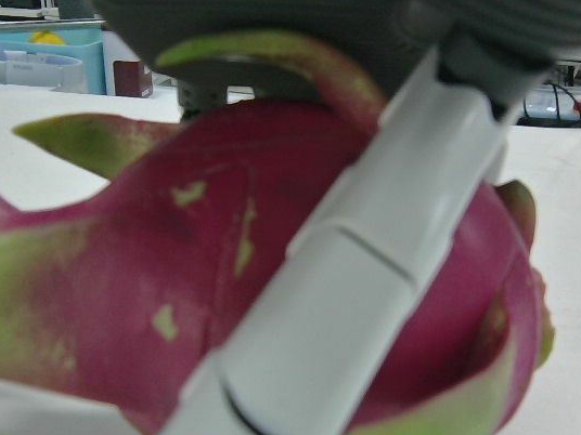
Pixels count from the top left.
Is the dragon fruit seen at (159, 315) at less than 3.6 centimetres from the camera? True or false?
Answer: False.
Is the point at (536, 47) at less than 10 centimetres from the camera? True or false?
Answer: True.
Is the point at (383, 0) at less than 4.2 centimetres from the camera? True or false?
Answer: False.
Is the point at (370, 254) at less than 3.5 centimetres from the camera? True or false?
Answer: False.
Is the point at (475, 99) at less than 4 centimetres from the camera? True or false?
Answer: False.
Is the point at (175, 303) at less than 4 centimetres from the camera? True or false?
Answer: False.
